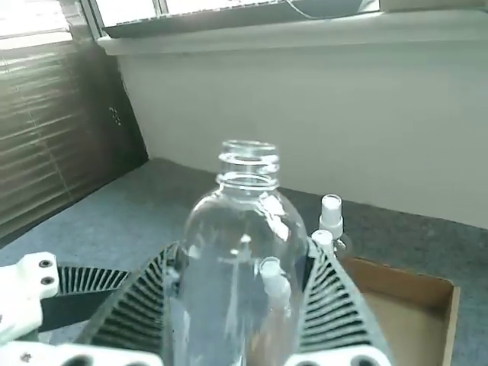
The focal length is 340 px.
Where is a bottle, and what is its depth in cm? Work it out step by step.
Pixel: (242, 223)
Endpoints: (180, 253), (306, 253)
Size in pixels = 306 - 180 = 126 px
Real size ≈ 4.2 cm
Distance = focal length · real size / size in pixels = 340 · 4.2 / 126 = 11.3 cm
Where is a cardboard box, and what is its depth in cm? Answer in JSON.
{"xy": [414, 306], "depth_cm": 36.8}
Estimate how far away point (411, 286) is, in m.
0.365
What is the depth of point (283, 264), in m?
0.111
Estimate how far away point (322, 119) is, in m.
0.513
